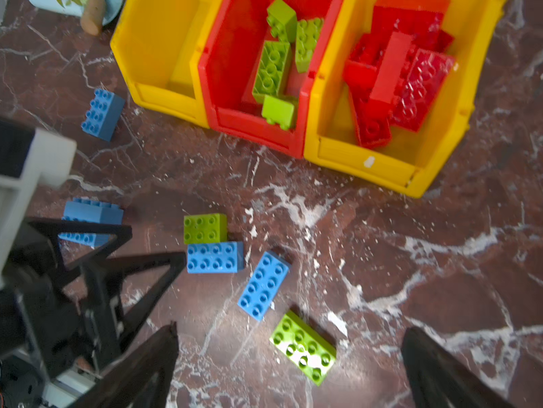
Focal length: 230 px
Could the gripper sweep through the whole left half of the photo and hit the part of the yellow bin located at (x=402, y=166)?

No.

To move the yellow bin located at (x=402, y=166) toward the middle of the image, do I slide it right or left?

Left.

